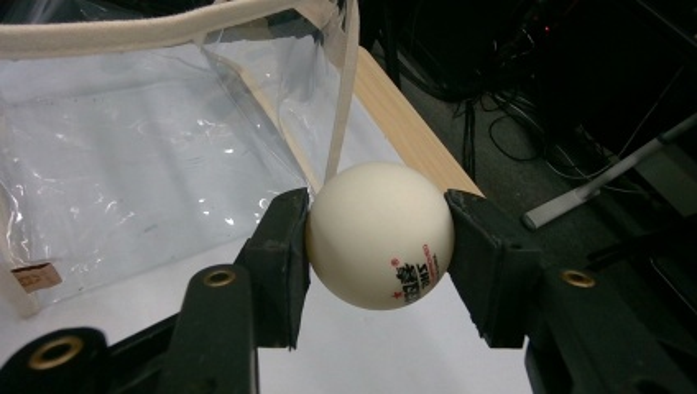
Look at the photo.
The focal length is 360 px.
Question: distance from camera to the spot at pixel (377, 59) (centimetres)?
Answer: 158.0

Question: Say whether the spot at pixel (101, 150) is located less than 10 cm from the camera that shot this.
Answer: No

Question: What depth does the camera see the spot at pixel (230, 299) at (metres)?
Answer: 0.061

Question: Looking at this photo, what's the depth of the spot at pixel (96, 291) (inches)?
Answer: 10.3

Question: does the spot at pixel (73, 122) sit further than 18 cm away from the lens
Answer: Yes

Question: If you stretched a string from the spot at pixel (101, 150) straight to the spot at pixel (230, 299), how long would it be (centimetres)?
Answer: 34.2

